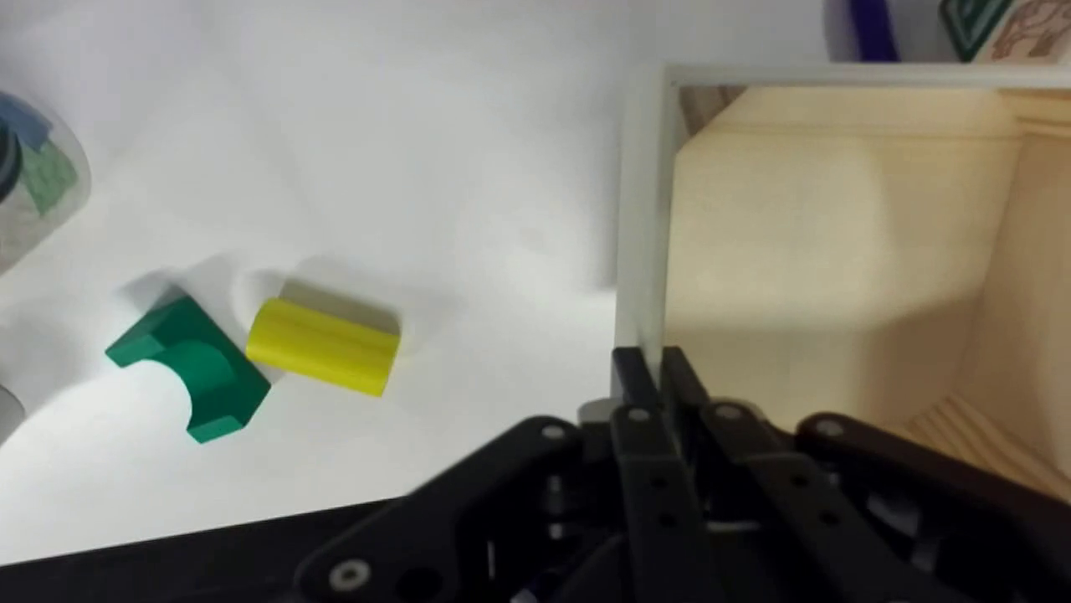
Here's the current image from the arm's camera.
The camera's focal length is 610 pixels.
the yellow cylinder tip-to-tip length: 5.9 cm.
gripper opening for the yellow cylinder: 2.7 cm.
farther from camera (the pale wooden box at 846,237 vs the green block at 176,337): The green block.
